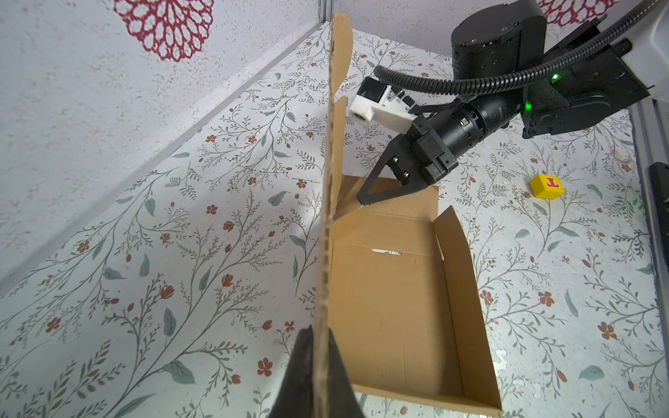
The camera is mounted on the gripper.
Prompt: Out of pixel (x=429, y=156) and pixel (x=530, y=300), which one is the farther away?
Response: pixel (x=530, y=300)

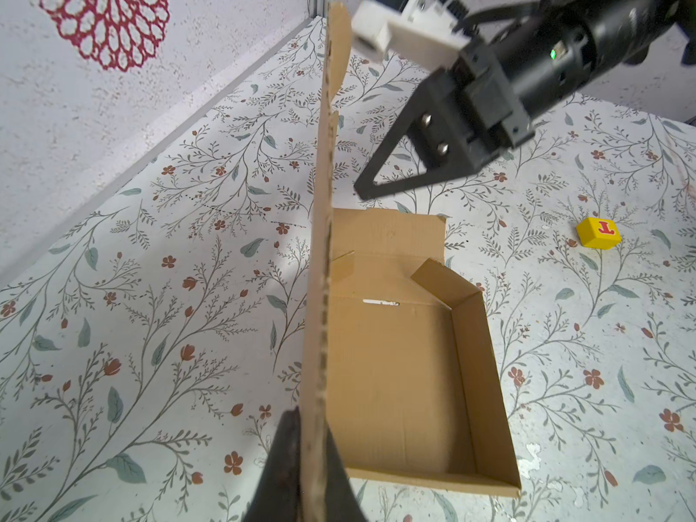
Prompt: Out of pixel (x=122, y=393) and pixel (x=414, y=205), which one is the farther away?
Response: pixel (x=414, y=205)

